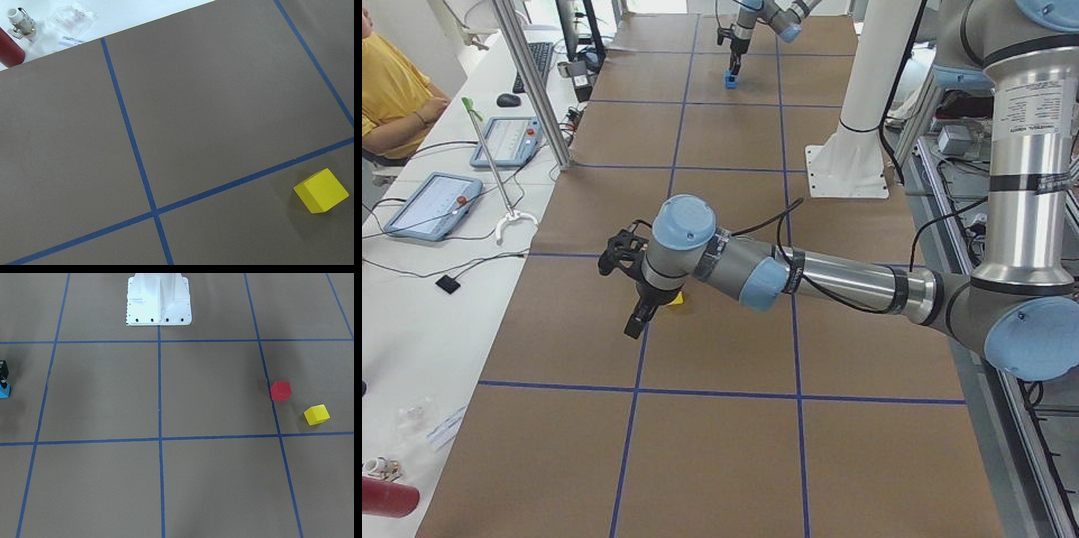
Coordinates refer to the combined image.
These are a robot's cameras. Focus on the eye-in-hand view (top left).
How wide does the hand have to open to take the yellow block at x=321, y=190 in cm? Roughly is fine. about 7cm
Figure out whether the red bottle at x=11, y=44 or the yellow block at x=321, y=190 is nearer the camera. the yellow block
